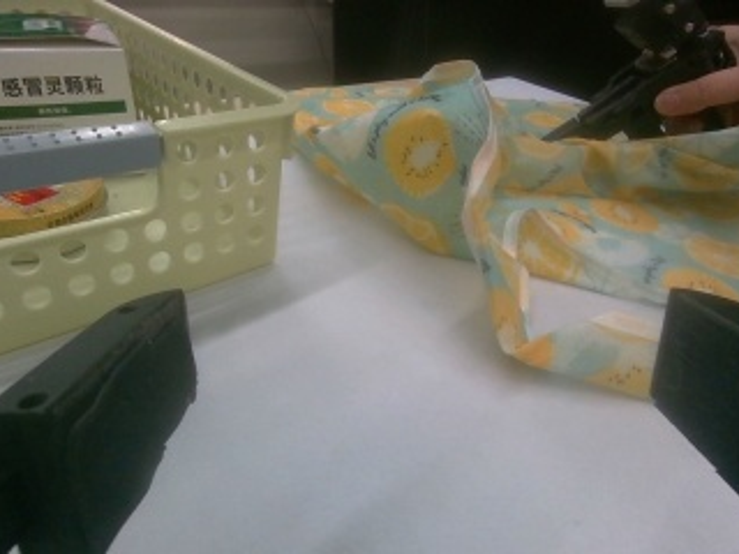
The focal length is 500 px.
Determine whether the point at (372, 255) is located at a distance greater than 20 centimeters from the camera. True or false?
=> True
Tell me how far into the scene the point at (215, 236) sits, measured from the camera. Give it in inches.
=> Approx. 8.7 inches
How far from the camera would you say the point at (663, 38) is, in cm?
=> Approx. 32.5 centimeters
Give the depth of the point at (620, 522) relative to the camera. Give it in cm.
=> Approx. 16.4 centimeters
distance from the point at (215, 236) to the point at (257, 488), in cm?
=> Approx. 11.0 centimeters
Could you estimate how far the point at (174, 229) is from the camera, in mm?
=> Approx. 205 millimeters
